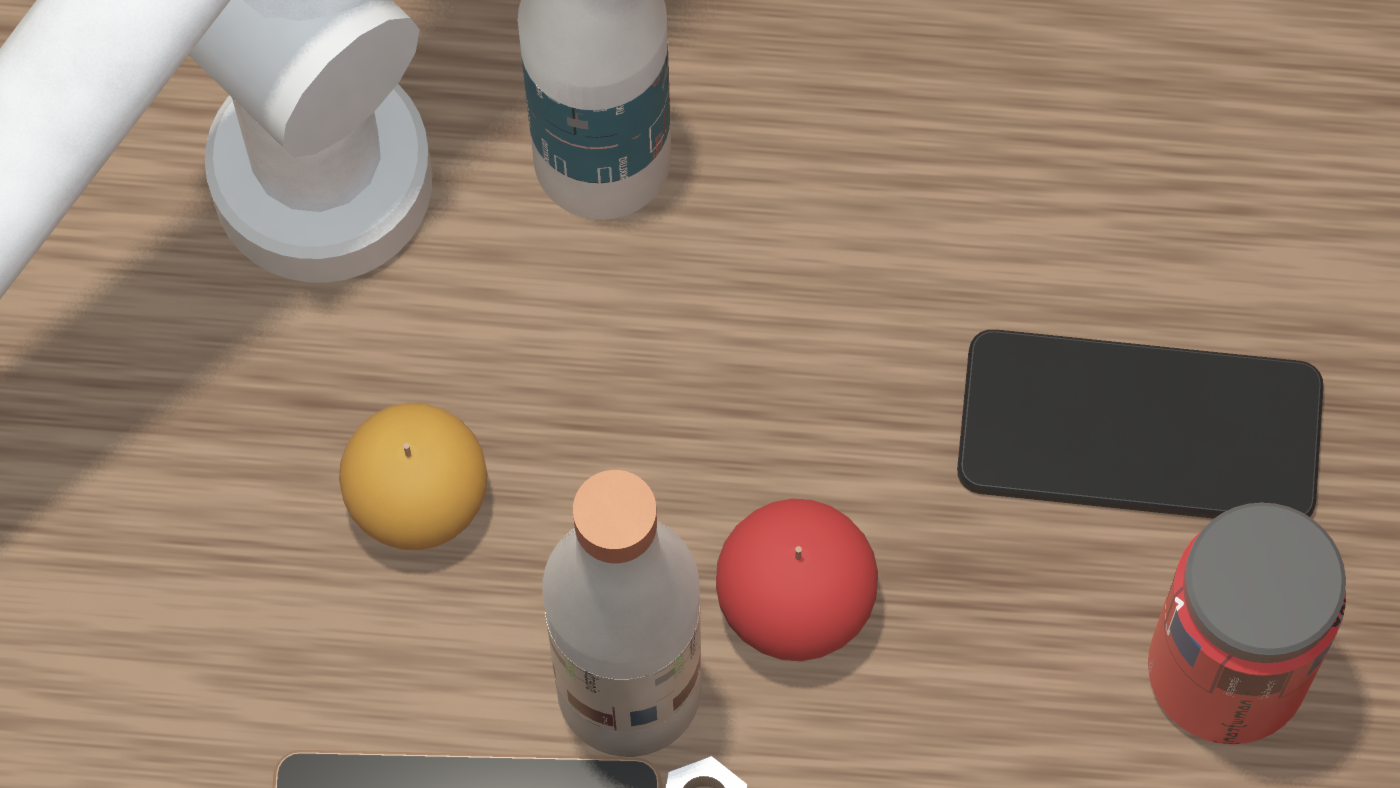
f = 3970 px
What's the camera depth reading for the jar at (1247, 623)?
a) 1.52 m
b) 1.08 m
Answer: a
What is the depth value of the phone at (1138, 425)?
a) 1.02 m
b) 1.67 m
Answer: b
how far is the bottle at (623, 620) from the jar at (1247, 623) in real life
a) 2.41 m
b) 1.12 m
c) 0.24 m
d) 0.52 m
Answer: c
Can you measure pixel (1312, 423) to pixel (725, 576)?
a) 1.56 m
b) 0.47 m
c) 0.26 m
d) 0.86 m
Answer: c
How much distance separates the camera from pixel (367, 697)?
a) 0.47 m
b) 0.88 m
c) 1.64 m
Answer: c
How far is the phone at (1138, 425) located from pixel (8, 338)?
a) 1.05 m
b) 0.48 m
Answer: b
depth from camera for the bottle at (623, 620)
a) 2.96 m
b) 0.74 m
c) 1.48 m
d) 0.37 m
Answer: c
Does the gap between the lens and pixel (725, 576) exceed 3.1 m?
a) No
b) Yes
Answer: a
